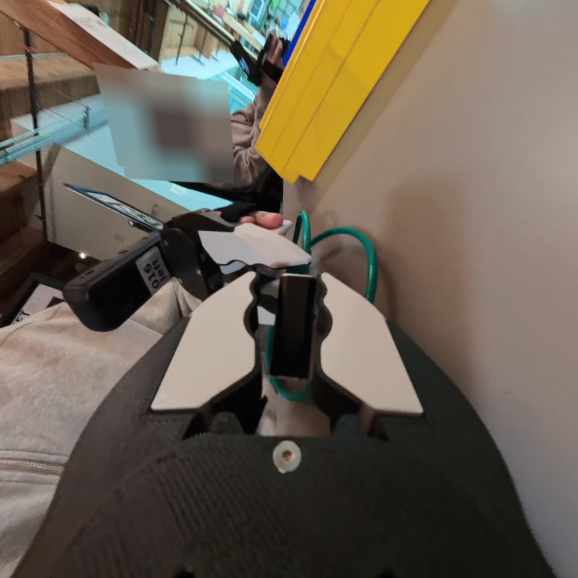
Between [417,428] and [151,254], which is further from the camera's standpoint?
[151,254]

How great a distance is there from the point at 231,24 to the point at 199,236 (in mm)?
6928

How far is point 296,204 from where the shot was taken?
42.3 centimetres

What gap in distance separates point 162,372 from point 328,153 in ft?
1.270

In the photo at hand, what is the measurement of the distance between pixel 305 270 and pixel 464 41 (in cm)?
22.9

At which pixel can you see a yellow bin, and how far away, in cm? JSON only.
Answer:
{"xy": [328, 94], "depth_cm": 31.6}

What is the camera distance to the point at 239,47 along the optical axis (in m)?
0.789

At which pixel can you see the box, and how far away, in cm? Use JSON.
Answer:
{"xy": [294, 328], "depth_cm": 13.0}

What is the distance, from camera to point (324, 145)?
359 mm

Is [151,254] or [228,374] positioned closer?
[228,374]

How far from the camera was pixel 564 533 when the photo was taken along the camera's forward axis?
0.069 metres

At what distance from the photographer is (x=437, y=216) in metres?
0.151

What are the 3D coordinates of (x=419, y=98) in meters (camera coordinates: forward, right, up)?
(0.218, 0.118, 0.171)

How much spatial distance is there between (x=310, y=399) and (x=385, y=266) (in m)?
0.112

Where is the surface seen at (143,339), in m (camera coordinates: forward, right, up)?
(0.364, -0.219, -0.075)

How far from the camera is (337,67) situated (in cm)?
29.9

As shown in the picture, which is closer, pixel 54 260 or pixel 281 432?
pixel 281 432

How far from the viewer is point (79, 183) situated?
3.620m

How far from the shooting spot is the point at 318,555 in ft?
0.127
